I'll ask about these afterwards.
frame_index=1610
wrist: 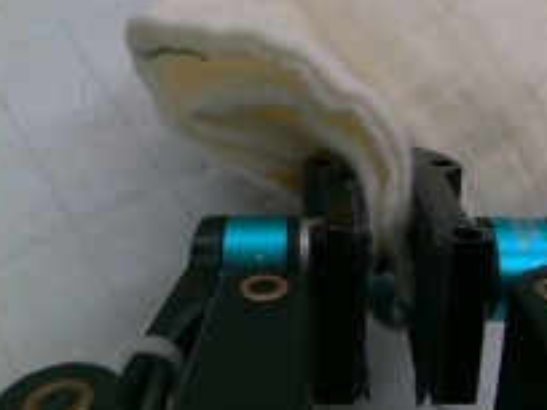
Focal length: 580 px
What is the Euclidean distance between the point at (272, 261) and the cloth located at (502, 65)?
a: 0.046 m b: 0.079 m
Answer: b
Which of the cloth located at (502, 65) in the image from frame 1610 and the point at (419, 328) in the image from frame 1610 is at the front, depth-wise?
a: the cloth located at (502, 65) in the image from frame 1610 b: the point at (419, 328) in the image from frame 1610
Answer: b
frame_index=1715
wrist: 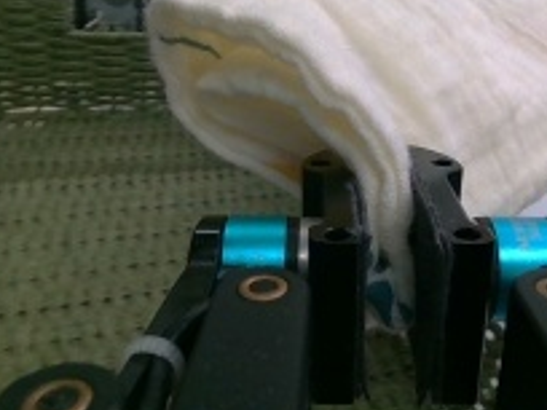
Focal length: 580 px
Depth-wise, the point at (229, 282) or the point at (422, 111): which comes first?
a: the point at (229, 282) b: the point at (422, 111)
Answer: a
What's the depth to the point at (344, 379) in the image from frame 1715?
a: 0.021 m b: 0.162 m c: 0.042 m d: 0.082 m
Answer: d
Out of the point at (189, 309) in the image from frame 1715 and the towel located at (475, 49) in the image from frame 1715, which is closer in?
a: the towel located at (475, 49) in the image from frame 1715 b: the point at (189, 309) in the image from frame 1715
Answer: b
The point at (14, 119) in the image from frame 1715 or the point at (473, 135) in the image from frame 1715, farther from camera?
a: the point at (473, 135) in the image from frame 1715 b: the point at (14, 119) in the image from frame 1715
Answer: b
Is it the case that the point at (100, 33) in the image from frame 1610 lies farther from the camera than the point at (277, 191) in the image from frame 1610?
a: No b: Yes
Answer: b
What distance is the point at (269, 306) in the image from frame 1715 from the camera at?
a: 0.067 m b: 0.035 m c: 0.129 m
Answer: a
